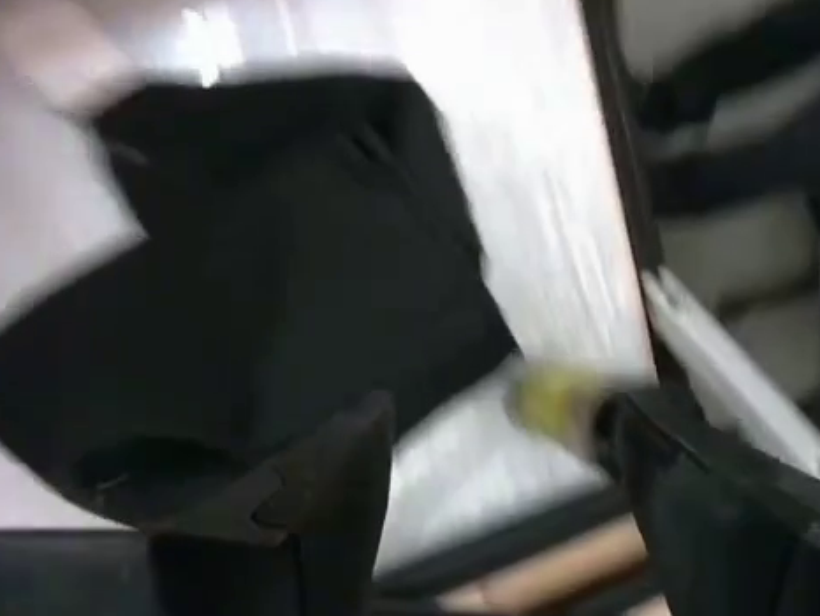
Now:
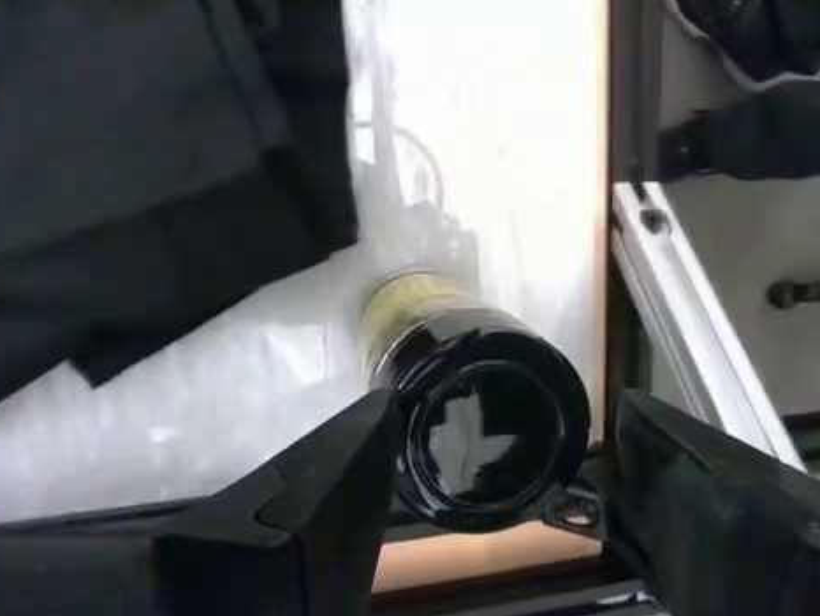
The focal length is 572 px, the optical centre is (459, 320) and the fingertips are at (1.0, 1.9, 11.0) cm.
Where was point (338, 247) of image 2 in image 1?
[505, 355]
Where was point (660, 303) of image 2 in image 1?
[697, 353]
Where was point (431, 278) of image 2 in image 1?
[556, 367]
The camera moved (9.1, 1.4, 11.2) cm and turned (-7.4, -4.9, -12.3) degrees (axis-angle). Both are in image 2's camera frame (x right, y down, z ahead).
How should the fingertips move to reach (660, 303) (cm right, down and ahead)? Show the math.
In image 1: (697, 353)
Lens distortion: small
Corrected for the turn = (697, 353) rotated by (7.4, 4.9, 12.3) degrees = (750, 337)
Parallax in x = 750 - 660 = 90 px
Pixels from centre = 750 - 459 = 291 px
Depth = (focal length * move right - pixels from centre * move ahead) / parallax = (572 * 9.1 - 291 * 11.2) / 90 = (5205.2 - 3259.2) / 90 = 1946 / 90 = 21.6 cm
Right of the camera = (x - centre x) * depth / focal length = (660 - 459) * 21.6 / 572 = 7.6 cm
Down from the camera = (y - centre y) * depth / focal length = (303 - 320) * 21.6 / 572 = -0.6 cm
From the fingertips = (right, down, depth) - fingertips = (7.6, -0.6, 21.6) - (1.0, 1.9, 11.0) = (6.6, -2.5, 10.6) cm
Between the fingers? no
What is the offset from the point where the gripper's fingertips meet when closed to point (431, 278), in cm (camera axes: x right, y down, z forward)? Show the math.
In image 1: (556, 367)
Lens distortion: small
Corrected for the turn = (556, 367) rotated by (7.4, 4.9, 12.3) degrees = (602, 319)
Parallax in x = 602 - 431 = 171 px
Pixels from centre = 602 - 459 = 143 px
Depth = (focal length * move right - pixels from centre * move ahead) / parallax = (572 * 9.1 - 143 * 11.2) / 171 = (5205.2 - 1601.6) / 171 = 3603.6 / 171 = 21.1 cm
Right of the camera = (x - centre x) * depth / focal length = (431 - 459) * 21.1 / 572 = -1.0 cm
Down from the camera = (y - centre y) * depth / focal length = (278 - 320) * 21.1 / 572 = -1.5 cm
From the fingertips = (right, down, depth) - fingertips = (-1.0, -1.5, 21.1) - (1.0, 1.9, 11.0) = (-2.0, -3.4, 10.1) cm
Between the fingers? no
